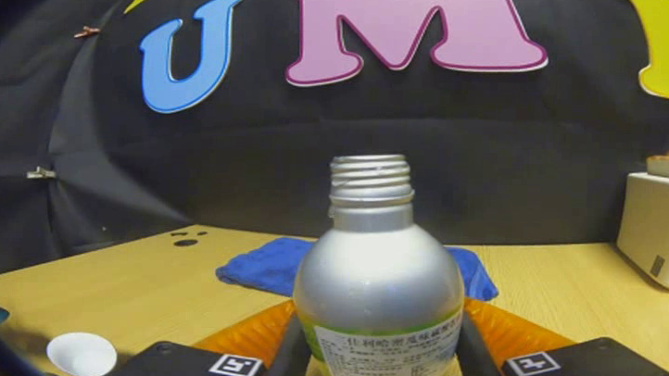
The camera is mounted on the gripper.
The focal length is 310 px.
* **measured depth of the surface at (192, 217):** 68.1 centimetres
* **farther object (the surface at (592, 330) | the surface at (390, 346)):** The surface at (592, 330)
* **the surface at (246, 135) z distance from camera:** 53.5 centimetres
* **farther of the surface at (364, 174) and the surface at (510, 49):** The surface at (510, 49)
* **the surface at (572, 256) distance from viewpoint:** 30.7 centimetres
* **the surface at (364, 174) to the surface at (592, 330) dist:** 24.3 centimetres
* **Euclidean distance the surface at (390, 346) to the surface at (246, 135):** 51.1 centimetres
